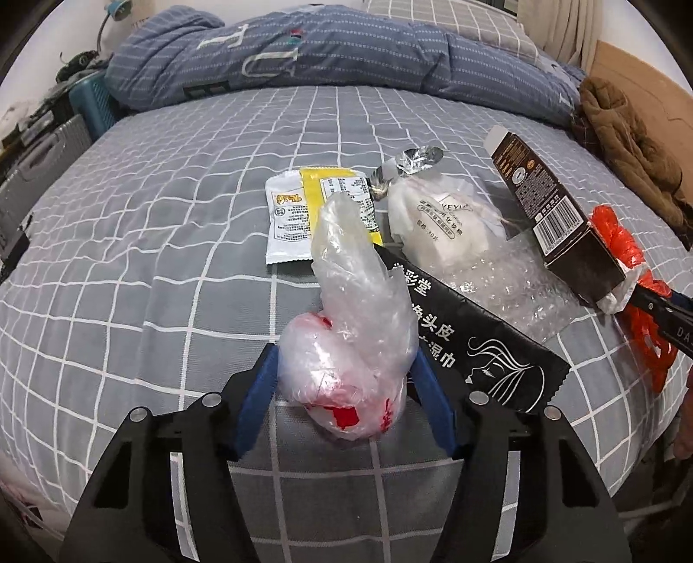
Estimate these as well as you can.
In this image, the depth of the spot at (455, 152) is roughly 11.9in.
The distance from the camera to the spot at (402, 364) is 3.9in.
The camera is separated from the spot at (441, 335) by 4.6in.
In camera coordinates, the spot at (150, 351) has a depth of 4.8in.
